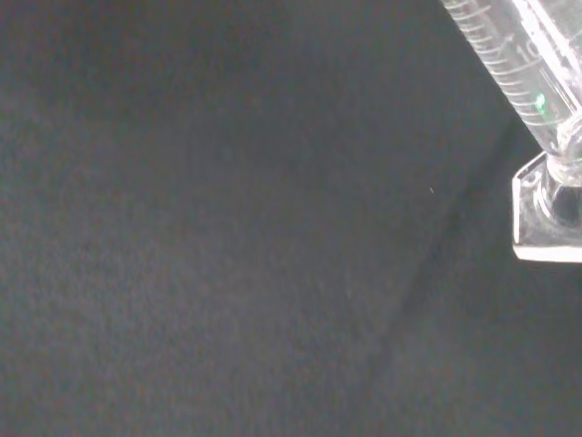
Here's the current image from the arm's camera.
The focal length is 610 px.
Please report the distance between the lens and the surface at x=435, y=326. 307 mm.
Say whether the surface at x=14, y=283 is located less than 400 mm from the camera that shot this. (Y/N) Y.
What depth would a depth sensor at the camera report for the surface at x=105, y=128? 279 mm.
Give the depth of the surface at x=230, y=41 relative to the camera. 283 mm.
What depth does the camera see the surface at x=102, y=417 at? 289 mm.
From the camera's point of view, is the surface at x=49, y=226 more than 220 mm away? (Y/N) Y.
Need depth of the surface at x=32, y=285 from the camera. 281 mm.
